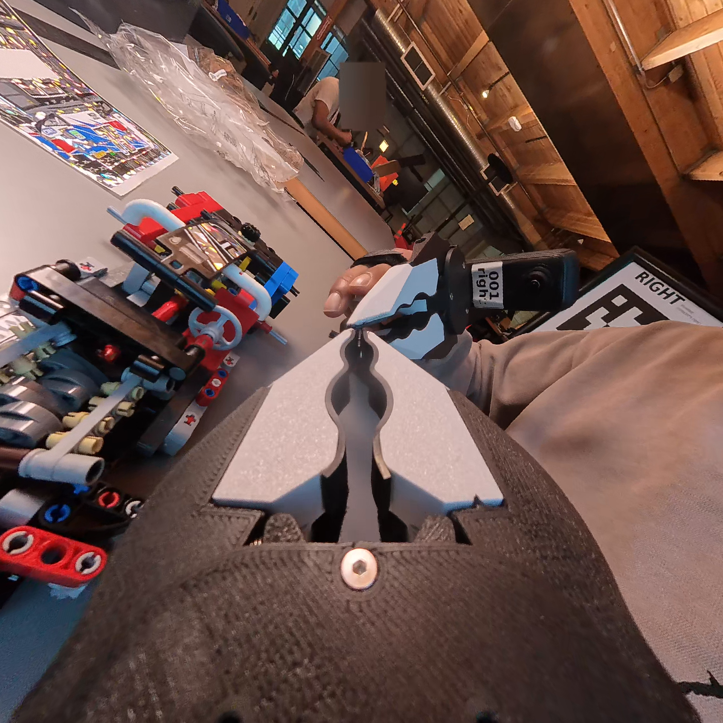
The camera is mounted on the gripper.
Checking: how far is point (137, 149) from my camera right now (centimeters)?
Close to 28.9 centimeters.
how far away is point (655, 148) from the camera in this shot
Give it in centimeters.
That's 302.9 centimeters.
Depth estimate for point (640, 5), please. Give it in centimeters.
That's 261.0 centimeters.
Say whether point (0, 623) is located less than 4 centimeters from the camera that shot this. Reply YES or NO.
NO
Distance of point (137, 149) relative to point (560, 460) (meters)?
Straight line: 0.491 meters.
